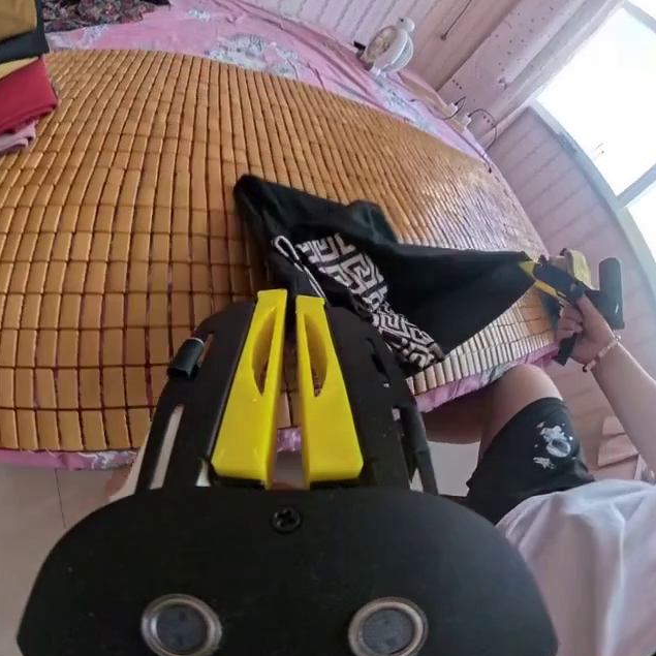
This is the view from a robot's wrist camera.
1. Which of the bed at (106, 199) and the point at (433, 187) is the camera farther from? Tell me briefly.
The point at (433, 187) is further.
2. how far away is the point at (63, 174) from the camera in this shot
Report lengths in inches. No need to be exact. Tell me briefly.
Depth: 12 inches.
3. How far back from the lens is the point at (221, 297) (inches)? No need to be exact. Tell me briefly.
Close to 15 inches.
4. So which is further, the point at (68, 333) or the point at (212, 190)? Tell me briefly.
The point at (212, 190) is further away.
